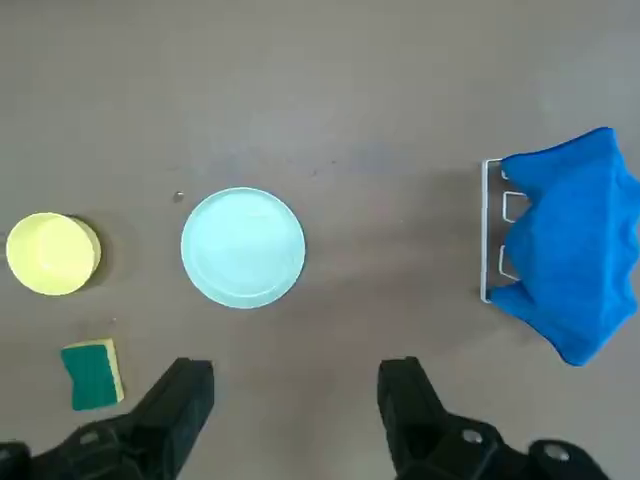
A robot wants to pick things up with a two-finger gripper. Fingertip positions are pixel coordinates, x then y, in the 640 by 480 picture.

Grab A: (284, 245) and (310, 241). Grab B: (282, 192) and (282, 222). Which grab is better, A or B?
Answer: A

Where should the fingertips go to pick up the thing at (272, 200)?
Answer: [[261, 283], [277, 305]]

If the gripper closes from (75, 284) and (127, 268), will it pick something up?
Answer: No

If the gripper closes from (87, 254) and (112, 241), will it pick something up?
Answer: Yes

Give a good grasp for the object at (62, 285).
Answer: [[57, 244], [110, 227]]

